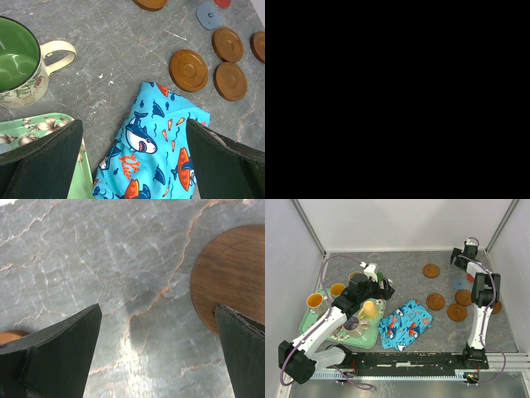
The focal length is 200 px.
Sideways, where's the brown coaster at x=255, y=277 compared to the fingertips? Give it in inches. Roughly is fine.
3 to the right

